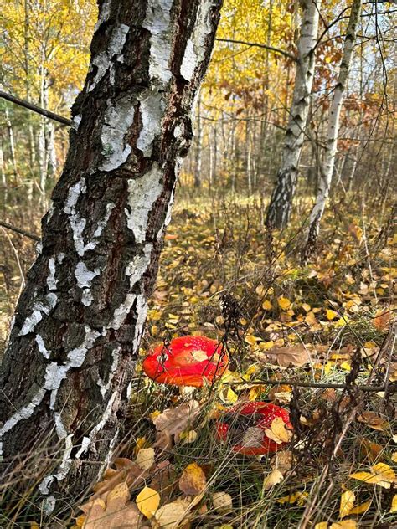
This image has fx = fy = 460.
The depth of the fallen leaf near column 120, row 476 is 71.4 cm.
The depth of the yellow fallen leaf near column 172, row 513 is 61.9 cm.
The depth of the red fly agaric mushroom near column 187, row 362 is 85.0 cm.
The depth of the point at column 187, row 34 is 61.0 cm.
The depth of the brown dry leaf near column 112, row 511 is 63.3 cm.
The depth of the point at column 126, row 130 is 61.9 cm.
